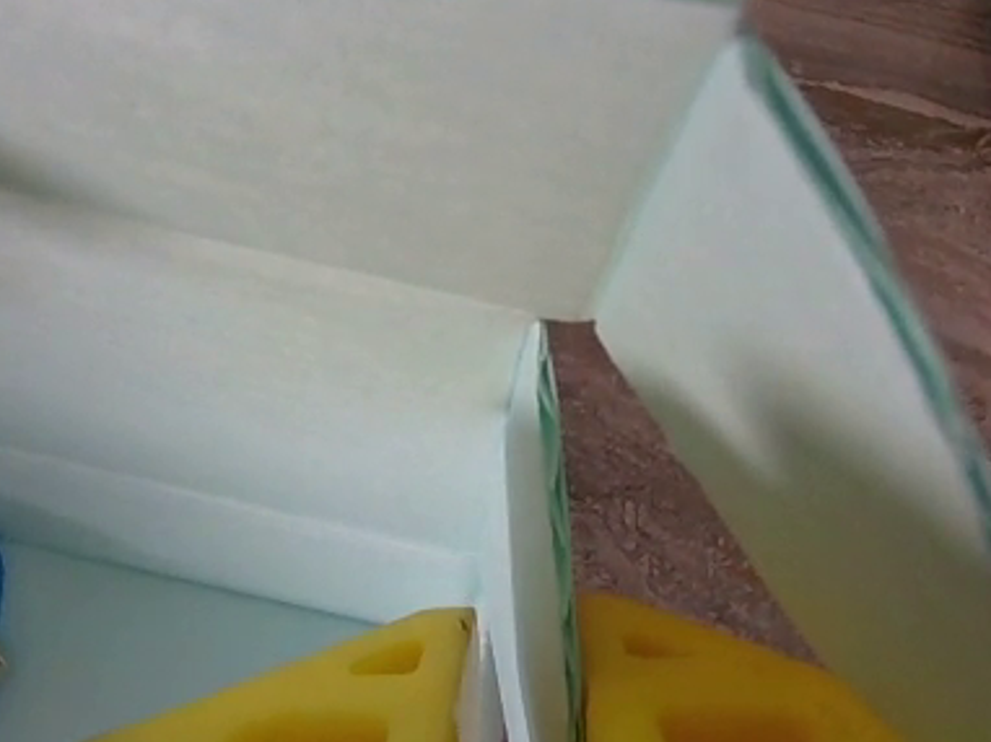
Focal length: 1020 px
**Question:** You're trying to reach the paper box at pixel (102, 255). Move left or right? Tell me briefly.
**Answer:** Looks like left.

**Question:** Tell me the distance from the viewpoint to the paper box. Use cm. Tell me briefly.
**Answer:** 10 centimetres from the camera.

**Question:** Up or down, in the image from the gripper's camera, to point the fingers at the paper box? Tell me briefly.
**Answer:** Up, in the camera frame.

